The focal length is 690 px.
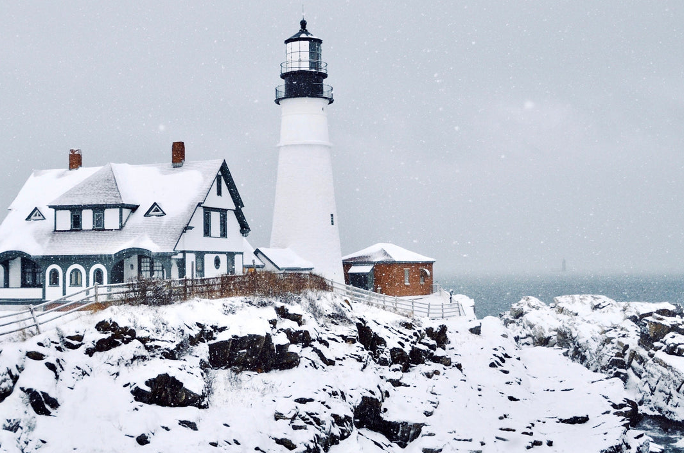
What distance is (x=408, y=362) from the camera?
1254 inches

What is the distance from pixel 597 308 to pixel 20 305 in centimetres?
4201

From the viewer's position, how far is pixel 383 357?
101ft

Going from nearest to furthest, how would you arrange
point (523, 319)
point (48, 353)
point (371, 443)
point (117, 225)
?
point (48, 353) < point (371, 443) < point (117, 225) < point (523, 319)

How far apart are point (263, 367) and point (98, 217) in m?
15.4

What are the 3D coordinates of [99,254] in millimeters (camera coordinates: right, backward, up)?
(-12127, -34158, -1412)

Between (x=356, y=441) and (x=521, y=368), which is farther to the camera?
(x=521, y=368)

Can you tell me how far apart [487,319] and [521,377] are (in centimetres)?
728

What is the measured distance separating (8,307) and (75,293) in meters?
14.2

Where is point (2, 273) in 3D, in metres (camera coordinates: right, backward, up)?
(-17.96, -35.99, -2.48)

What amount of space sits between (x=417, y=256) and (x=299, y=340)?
2323cm

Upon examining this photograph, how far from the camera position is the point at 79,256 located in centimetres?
3448

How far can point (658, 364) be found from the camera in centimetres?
4377

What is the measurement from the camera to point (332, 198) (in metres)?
43.2

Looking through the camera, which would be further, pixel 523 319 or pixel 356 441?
pixel 523 319

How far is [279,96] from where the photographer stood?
42.4 m

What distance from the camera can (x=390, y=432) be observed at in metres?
26.6

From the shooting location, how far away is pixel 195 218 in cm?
3587

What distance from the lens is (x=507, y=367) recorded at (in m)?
36.2

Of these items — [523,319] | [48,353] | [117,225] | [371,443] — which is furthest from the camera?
[523,319]

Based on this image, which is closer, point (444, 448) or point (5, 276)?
point (444, 448)

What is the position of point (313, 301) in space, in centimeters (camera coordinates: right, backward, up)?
(-134, -3177, -344)

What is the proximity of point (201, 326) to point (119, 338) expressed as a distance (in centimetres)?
342
